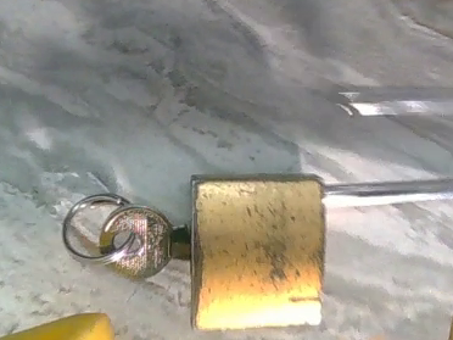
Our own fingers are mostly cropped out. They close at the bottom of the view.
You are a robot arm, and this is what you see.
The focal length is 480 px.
> What move in the plane normal to the approach direction makes the tool tip face the little gold padlock at (x=256, y=233) head-on?
left 0.4 cm, up 2.0 cm
> Report the distance the little gold padlock at (x=256, y=233) lies ahead of the fingertips along the gripper's heading.
0.6 cm
